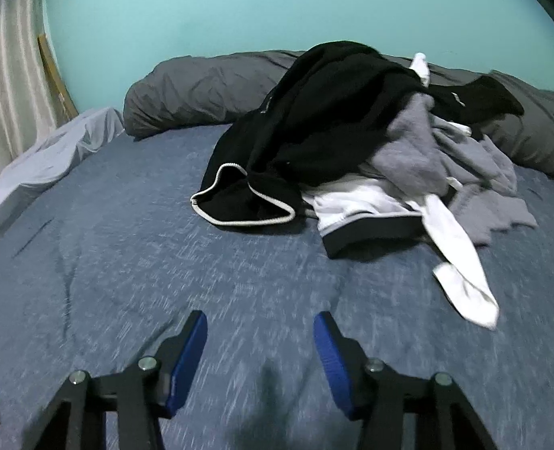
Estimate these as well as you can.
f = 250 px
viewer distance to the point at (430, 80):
16.9 inches
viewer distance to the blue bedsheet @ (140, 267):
10.6 inches
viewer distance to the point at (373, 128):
10.3 inches
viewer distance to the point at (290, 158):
10.7 inches
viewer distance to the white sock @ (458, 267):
8.1 inches
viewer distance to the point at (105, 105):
41.0 inches
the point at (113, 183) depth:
19.7 inches
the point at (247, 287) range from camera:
9.2 inches
